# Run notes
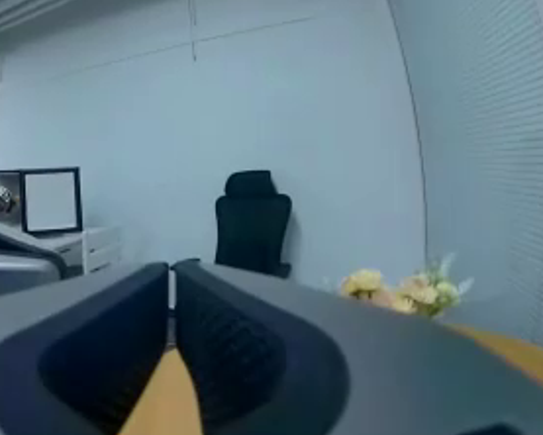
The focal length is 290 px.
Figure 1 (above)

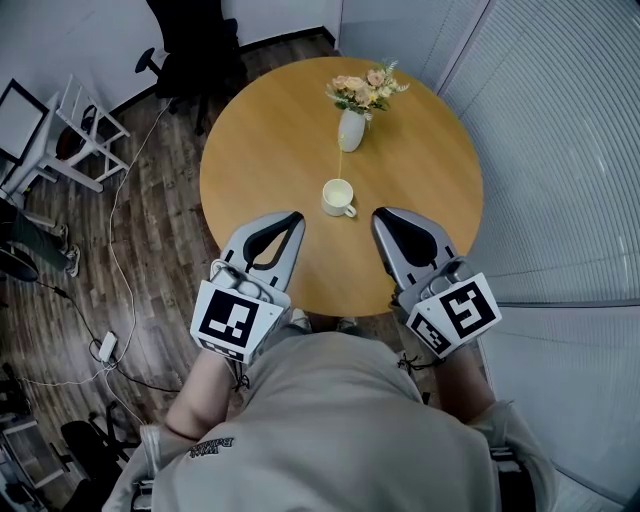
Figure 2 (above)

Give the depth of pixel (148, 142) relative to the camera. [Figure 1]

Roughly 2.06m.

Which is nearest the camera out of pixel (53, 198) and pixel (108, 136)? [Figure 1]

The closer one is pixel (53, 198).

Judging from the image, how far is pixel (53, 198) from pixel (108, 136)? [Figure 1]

Approximately 0.73m.

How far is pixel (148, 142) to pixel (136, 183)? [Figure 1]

Roughly 0.34m.

